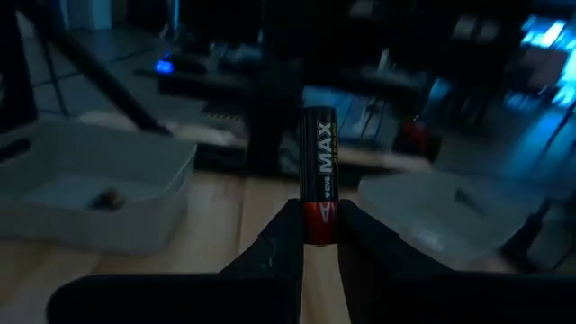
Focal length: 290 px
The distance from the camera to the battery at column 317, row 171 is 4 inches.
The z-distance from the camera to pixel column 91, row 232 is 11 inches.
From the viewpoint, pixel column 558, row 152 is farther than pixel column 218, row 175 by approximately 124 inches.
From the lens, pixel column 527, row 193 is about 110 inches away.
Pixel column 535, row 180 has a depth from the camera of 122 inches.
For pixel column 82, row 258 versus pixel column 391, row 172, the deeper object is pixel column 391, row 172.
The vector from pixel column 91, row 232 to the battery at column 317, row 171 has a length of 11 inches.
